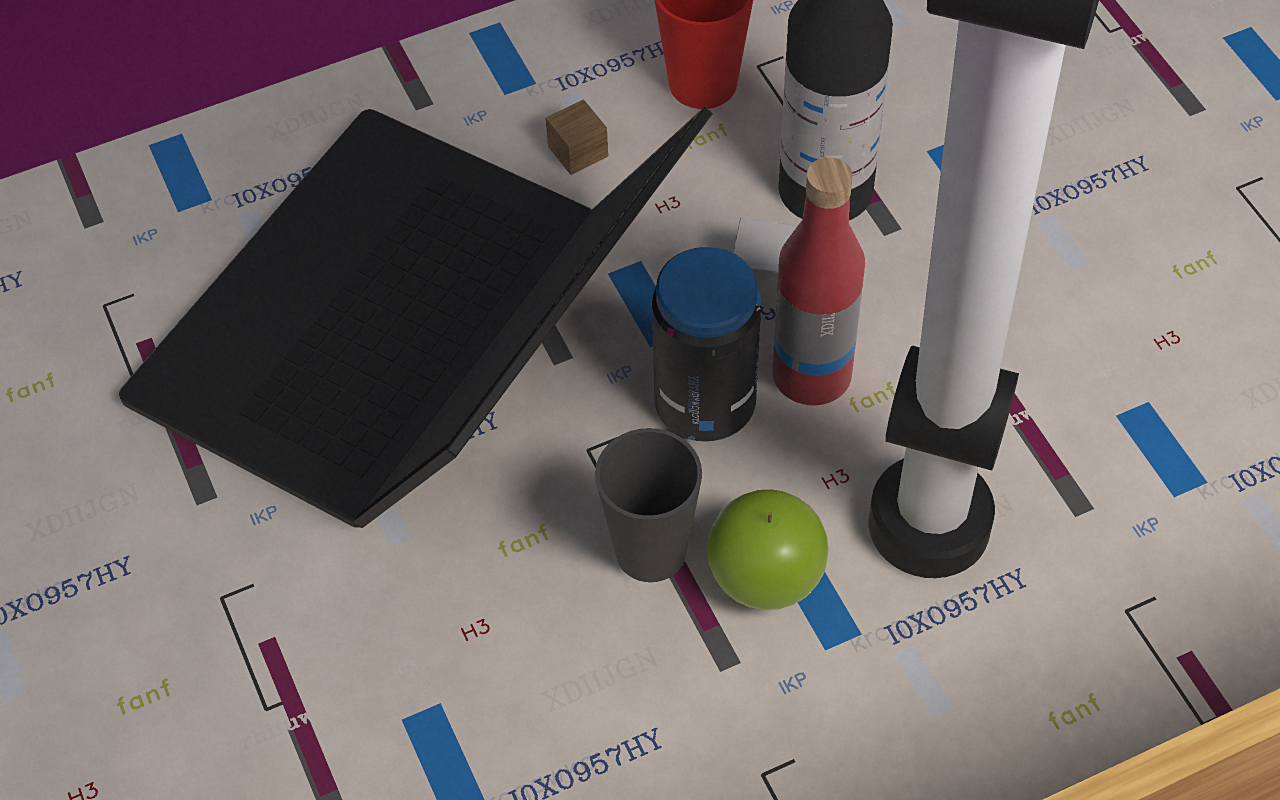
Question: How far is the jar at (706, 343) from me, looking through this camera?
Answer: 1.4 m

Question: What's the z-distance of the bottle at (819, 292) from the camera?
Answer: 1.4 m

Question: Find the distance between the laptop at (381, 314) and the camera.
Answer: 1.6 m

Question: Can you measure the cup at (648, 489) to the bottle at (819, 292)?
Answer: 0.2 m

